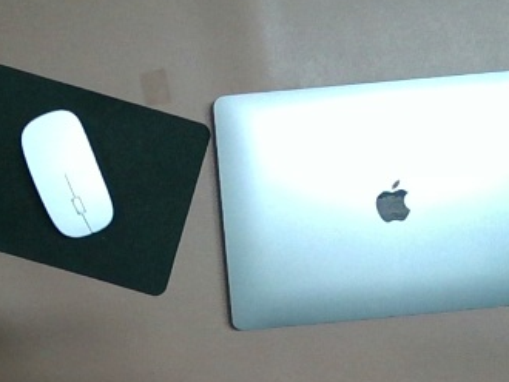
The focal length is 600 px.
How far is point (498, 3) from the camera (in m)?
0.523
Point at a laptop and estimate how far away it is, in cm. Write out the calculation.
Pixel: (392, 197)
Opposite edges: (382, 83), (402, 315)
Size in the image = sqrt((402 - 382)^2 + (315 - 83)^2) = 233 px
Physical size ≈ 20.9 cm
Depth = focal length * physical size / size in the image = 600 * 20.9 / 233 = 53.8 cm
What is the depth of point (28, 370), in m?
0.556
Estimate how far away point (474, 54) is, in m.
0.528
